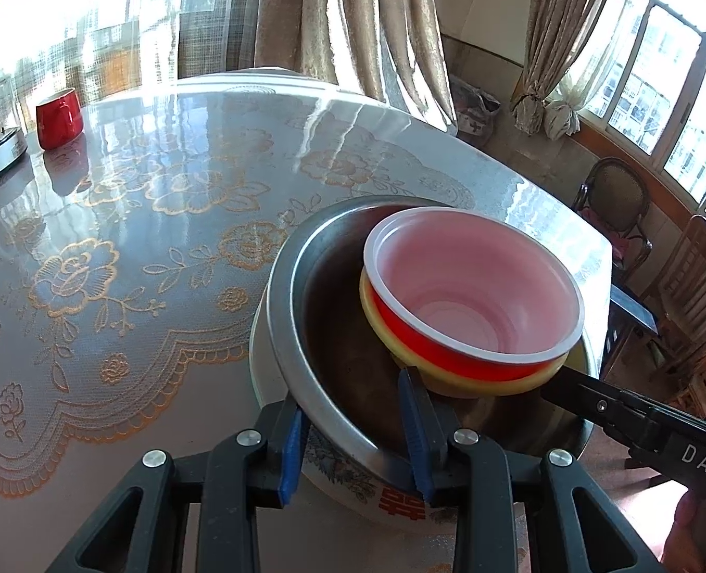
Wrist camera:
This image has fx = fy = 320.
<question>Distance of the point at column 466, row 114 from the lens in mm? Reply in plain English.</question>
<answer>It's roughly 1778 millimeters from the lens.</answer>
<question>Guess how far the point at column 538, row 246 is from the lens. Answer in mm. Reply in plain English.</question>
<answer>It's 165 millimeters away.</answer>
<question>200 millimeters — is the point at column 358, row 465 closer than that to the camera?</question>
<answer>Yes.</answer>
